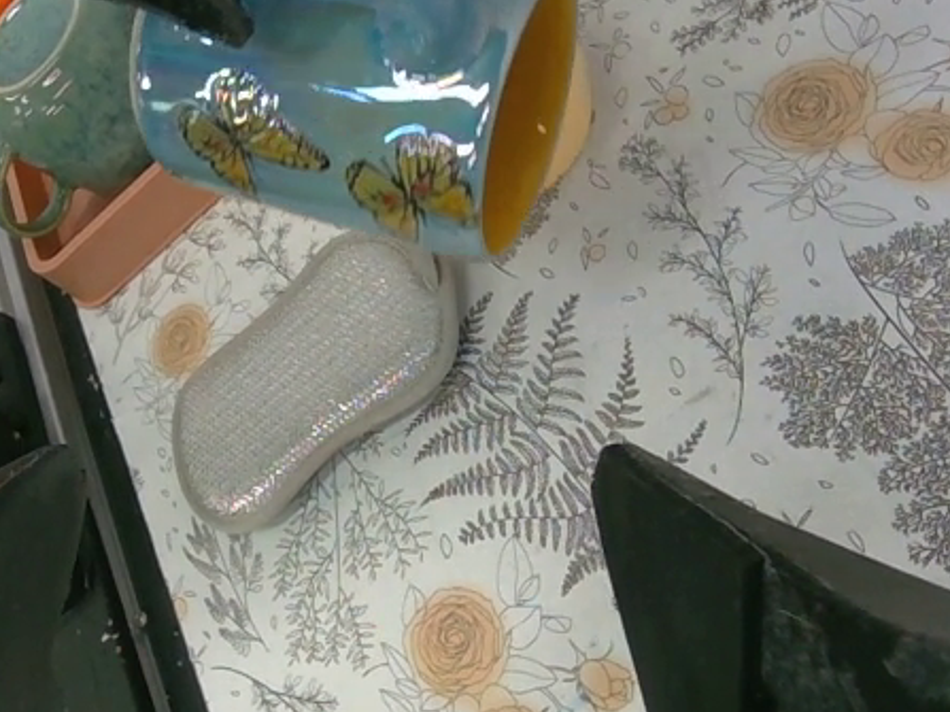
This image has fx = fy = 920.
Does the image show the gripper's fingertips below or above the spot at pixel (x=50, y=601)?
In the image, the gripper's fingertips are above the spot at pixel (x=50, y=601).
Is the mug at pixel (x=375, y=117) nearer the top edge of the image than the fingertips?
Yes.
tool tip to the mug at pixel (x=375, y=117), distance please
It measures 11.8 cm.
